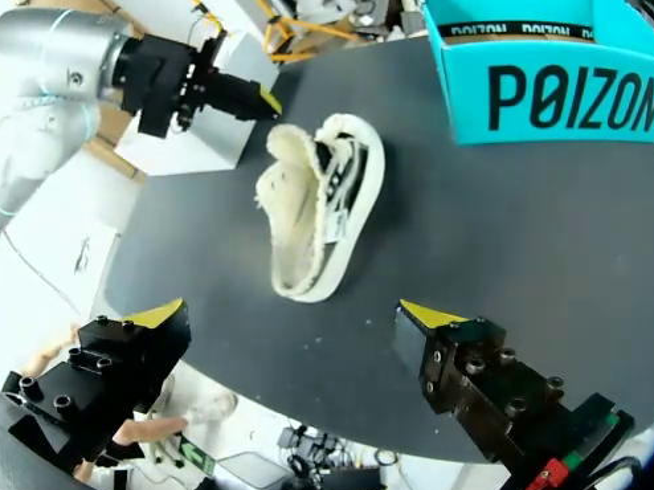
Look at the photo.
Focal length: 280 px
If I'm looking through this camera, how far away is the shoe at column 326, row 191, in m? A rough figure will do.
Roughly 0.29 meters.
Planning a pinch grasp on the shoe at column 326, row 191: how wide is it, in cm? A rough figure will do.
It measures about 13 centimeters.
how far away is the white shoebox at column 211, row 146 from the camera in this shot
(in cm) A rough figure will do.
49 centimeters from the camera.
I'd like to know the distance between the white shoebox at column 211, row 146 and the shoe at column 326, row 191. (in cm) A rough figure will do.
They're about 29 centimeters apart.
